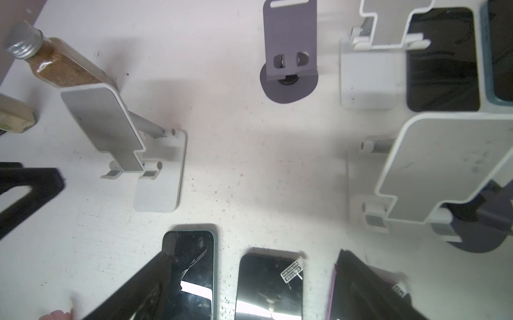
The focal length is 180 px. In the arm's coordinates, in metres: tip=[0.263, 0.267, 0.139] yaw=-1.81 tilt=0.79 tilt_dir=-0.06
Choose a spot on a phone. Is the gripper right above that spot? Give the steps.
Phone: at (268, 298)
Spot straight below the gripper: (273, 235)
Error right in the image ≈ -0.009 m
Error up in the image ≈ -0.060 m
Image right, in the arm's axes = (cos(yaw), sin(yaw)) = (cos(-1.81), sin(-1.81)) = (-0.237, -0.972)
Image up, in the arm's axes = (-sin(yaw), cos(yaw)) = (0.972, -0.237)
Move = error right · image right + error up · image up = -0.009 · (-0.237, -0.972) + (-0.060) · (0.972, -0.237) = (-0.056, 0.023) m
Target = tip + move = (0.263, 0.267) + (-0.056, 0.023) = (0.207, 0.290) m
Length of the move = √((-0.056)² + 0.023²) = 0.061 m
Lined up (within 0.02 m)? 0.061 ≥ 0.02, so no
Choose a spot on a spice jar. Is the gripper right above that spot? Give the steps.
Spice jar: at (59, 66)
Spot straight below the gripper: (273, 235)
Error right in the image ≈ -0.276 m
Error up in the image ≈ 0.208 m
Image right, in the arm's axes = (cos(yaw), sin(yaw)) = (cos(-1.81), sin(-1.81)) = (-0.237, -0.972)
Image up, in the arm's axes = (-sin(yaw), cos(yaw)) = (0.972, -0.237)
Move = error right · image right + error up · image up = -0.276 · (-0.237, -0.972) + 0.208 · (0.972, -0.237) = (0.268, 0.219) m
Target = tip + move = (0.263, 0.267) + (0.268, 0.219) = (0.531, 0.486) m
Length of the move = √(0.268² + 0.219²) = 0.346 m
Lined up (within 0.02 m)? 0.346 ≥ 0.02, so no
